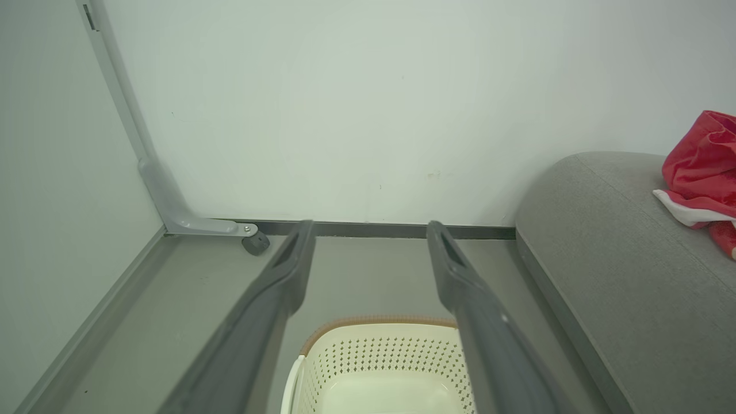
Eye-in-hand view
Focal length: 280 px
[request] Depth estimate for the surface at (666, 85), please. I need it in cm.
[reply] Approx. 57.6 cm
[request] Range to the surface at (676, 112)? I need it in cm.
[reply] Approx. 61.6 cm
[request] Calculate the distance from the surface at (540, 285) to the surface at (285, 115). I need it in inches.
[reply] Approx. 27.3 in
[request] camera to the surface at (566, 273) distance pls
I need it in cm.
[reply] Approx. 56.4 cm
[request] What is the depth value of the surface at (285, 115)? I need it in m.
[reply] Approx. 0.581 m
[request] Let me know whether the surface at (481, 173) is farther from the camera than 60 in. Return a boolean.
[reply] False
